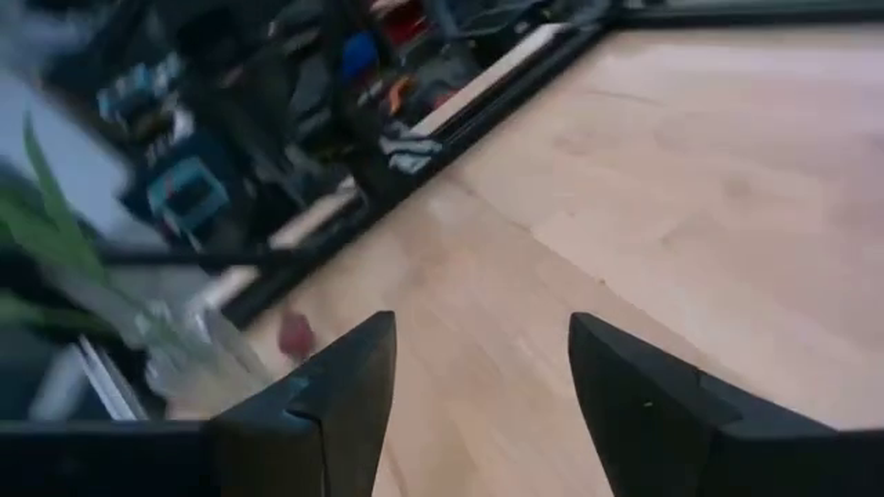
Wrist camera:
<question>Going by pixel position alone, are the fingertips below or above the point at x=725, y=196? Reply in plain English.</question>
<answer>The fingertips appear below the point at x=725, y=196 in the photo.</answer>
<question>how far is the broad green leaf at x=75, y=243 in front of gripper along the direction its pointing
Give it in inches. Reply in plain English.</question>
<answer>Still 8 inches.</answer>
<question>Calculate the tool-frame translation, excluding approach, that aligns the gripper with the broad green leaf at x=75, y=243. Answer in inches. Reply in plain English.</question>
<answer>It's 11 inches to the left and 2 inches down.</answer>
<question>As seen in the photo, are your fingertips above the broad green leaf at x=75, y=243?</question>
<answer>No.</answer>
